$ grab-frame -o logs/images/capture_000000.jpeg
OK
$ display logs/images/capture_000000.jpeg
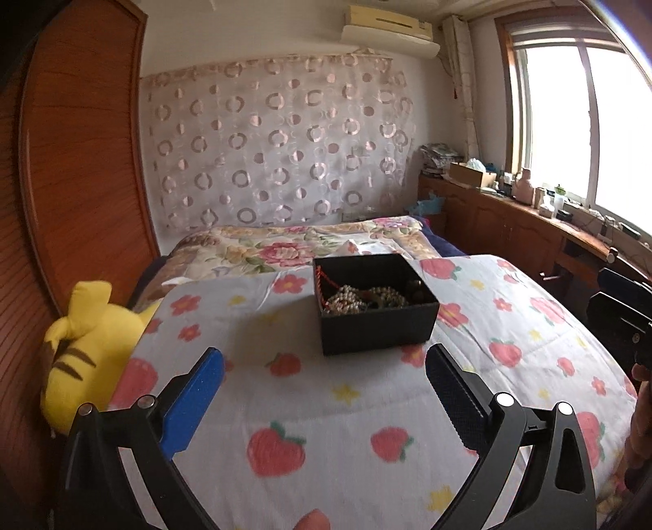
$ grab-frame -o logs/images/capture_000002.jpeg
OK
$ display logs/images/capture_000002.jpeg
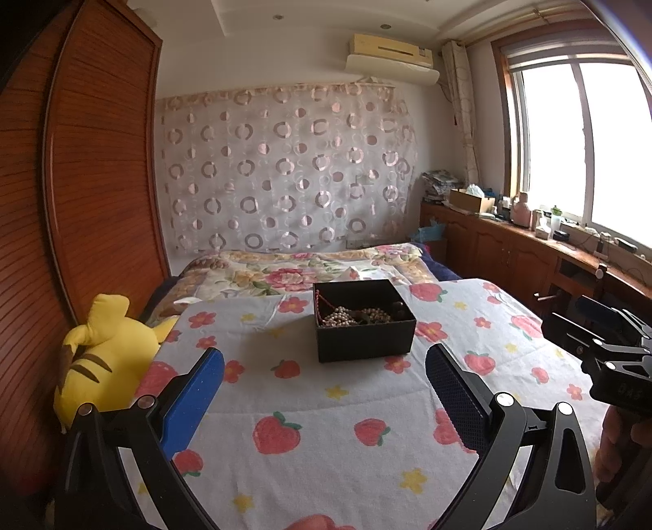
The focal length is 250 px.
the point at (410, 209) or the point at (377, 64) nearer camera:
The point at (377, 64).
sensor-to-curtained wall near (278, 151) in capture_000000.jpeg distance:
1.8 meters.
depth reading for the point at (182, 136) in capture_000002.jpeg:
1.6 meters.
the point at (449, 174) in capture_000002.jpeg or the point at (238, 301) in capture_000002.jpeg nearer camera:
The point at (238, 301) in capture_000002.jpeg.
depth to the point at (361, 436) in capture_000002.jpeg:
0.2 meters.
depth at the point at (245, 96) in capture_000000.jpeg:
1.5 meters.
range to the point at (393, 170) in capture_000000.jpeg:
2.0 meters.
